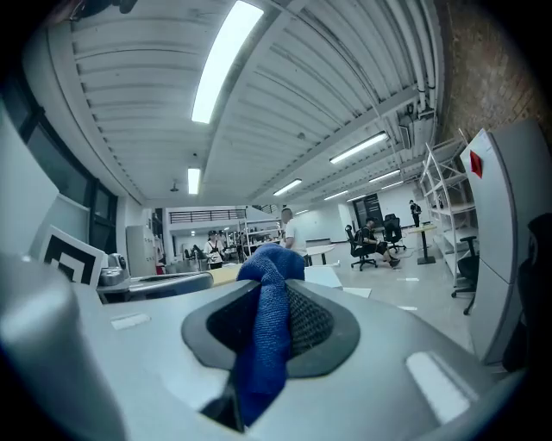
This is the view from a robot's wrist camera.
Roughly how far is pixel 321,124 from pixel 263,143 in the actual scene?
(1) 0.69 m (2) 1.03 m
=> 2
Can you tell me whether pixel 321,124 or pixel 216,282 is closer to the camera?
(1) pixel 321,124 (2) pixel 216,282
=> 2
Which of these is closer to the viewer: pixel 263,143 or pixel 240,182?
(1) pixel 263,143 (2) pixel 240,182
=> 1
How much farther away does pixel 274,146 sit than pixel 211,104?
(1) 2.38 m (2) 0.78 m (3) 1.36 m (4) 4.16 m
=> 3
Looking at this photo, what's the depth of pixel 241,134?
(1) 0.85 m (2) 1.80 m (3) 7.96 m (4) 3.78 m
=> 2
